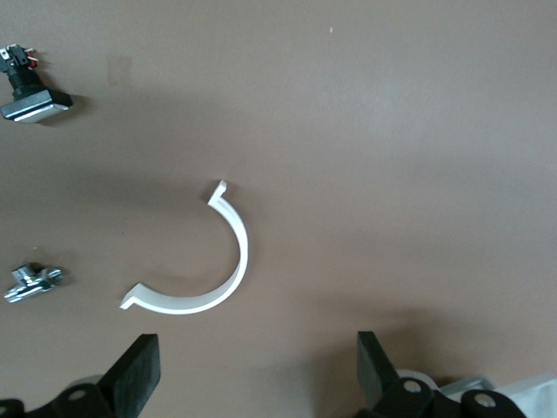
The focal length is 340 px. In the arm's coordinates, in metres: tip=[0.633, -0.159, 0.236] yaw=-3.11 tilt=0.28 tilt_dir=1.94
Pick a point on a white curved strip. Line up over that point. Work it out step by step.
White curved strip: at (144, 296)
Going straight down, the gripper lands at: (251, 194)
Offset right in the picture ≈ -0.136 m
Offset up in the picture ≈ -0.116 m
Picture right, in the arm's axes = (cos(yaw), sin(yaw)) = (cos(-3.11), sin(-3.11)) = (-1.000, -0.032)
Picture up, in the arm's axes = (-sin(yaw), cos(yaw)) = (0.032, -1.000)
Move = offset right · picture right + offset up · picture up = -0.136 · (-1.000, -0.032) + (-0.116) · (0.032, -1.000) = (0.132, 0.120) m
Goal = tip + move = (0.633, -0.159) + (0.132, 0.120) = (0.765, -0.039) m
Distance to move = √(0.132² + 0.120²) = 0.178 m
Lined up before the move (within 0.02 m)? 0.178 ≥ 0.02, so no
